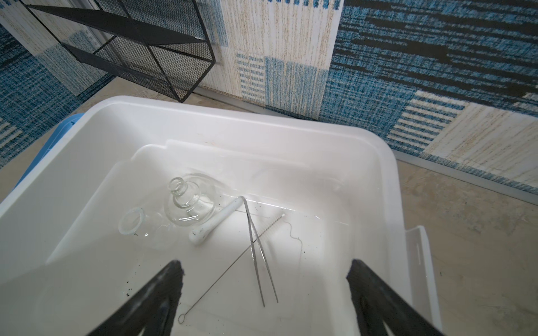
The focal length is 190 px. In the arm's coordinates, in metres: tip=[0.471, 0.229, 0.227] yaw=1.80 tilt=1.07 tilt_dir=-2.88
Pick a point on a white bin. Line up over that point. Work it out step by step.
White bin: at (233, 122)
Spot straight below the gripper: (275, 292)
Error right in the picture ≈ -0.033 m
Error up in the picture ≈ 0.134 m
Picture right, in the arm's axes = (cos(yaw), sin(yaw)) = (cos(1.80), sin(1.80)) = (-0.227, 0.974)
Picture up, in the arm's axes = (-sin(yaw), cos(yaw)) = (-0.974, -0.227)
Move = error right * picture right + error up * picture up = -0.033 * (-0.227, 0.974) + 0.134 * (-0.974, -0.227) = (-0.123, -0.063) m
Target = tip + move = (0.471, 0.229) + (-0.123, -0.063) = (0.348, 0.166) m
Length of the move = sqrt((-0.123)^2 + (-0.063)^2) = 0.138 m
Lined up before moving (within 0.02 m)? 0.138 >= 0.02, so no
